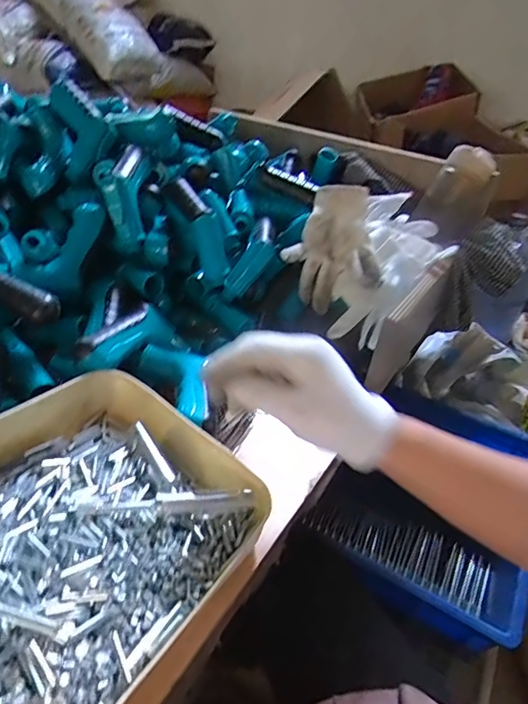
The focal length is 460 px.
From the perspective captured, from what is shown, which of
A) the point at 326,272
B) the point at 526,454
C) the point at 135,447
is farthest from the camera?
the point at 526,454

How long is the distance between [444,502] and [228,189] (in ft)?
1.751

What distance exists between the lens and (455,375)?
0.992m

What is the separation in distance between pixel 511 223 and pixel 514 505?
1416 mm

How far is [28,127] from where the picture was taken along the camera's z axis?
622mm

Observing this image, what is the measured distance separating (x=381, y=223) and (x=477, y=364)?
17.97 inches

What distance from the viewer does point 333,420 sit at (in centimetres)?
32.6

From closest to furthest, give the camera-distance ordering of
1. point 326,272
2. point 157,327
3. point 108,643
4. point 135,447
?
point 108,643 < point 135,447 < point 157,327 < point 326,272

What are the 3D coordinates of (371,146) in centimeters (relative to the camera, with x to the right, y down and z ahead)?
(17.5, -33.3, 75.0)

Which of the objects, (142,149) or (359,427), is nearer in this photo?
(359,427)

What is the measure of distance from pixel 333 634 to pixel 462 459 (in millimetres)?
302

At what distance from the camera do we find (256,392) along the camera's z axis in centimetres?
33.2

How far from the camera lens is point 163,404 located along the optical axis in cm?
42.4

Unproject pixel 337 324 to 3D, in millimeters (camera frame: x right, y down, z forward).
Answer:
(98, -37, 616)

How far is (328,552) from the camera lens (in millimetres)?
574

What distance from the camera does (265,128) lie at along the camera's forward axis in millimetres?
851

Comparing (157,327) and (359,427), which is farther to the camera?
(157,327)

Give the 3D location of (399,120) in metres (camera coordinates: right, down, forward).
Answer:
(0.587, -1.000, 2.004)

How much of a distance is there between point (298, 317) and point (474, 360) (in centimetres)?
52.5

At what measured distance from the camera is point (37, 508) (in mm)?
356

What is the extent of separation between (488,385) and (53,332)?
85.3 centimetres

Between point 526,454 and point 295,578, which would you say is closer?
point 295,578

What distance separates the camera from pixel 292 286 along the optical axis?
62.2 cm
